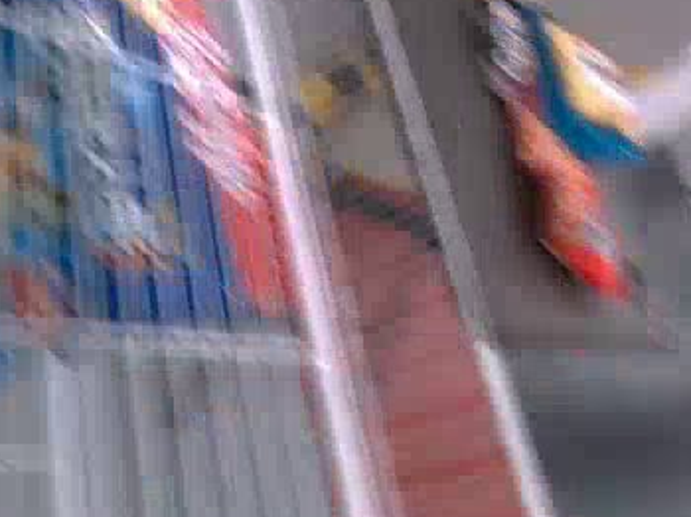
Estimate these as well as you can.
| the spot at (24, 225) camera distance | 17.3 inches |
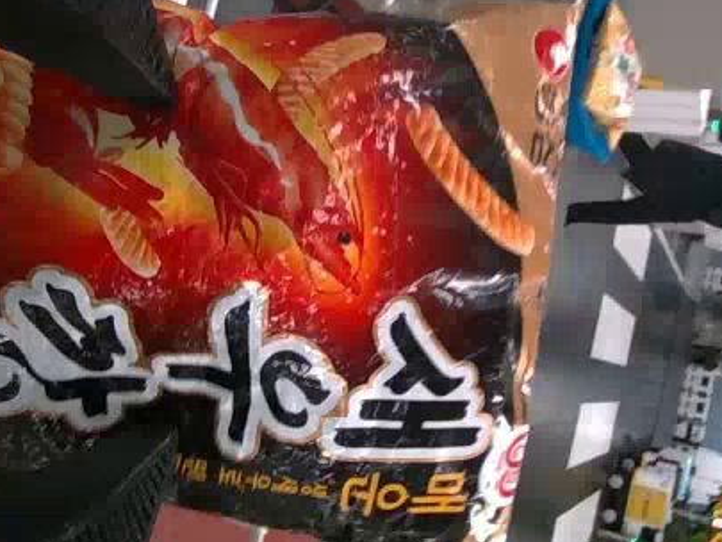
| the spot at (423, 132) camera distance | 6.6 inches |
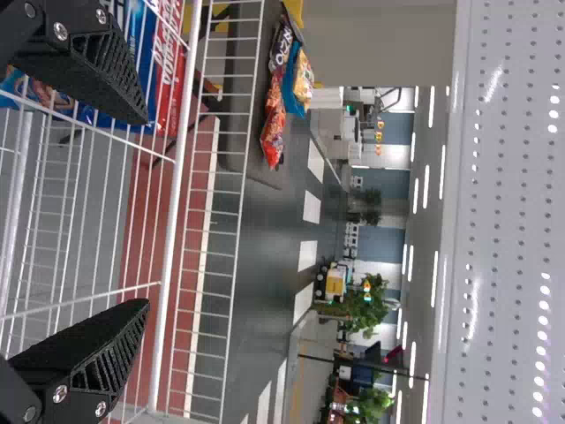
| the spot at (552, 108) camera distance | 14.4 inches |
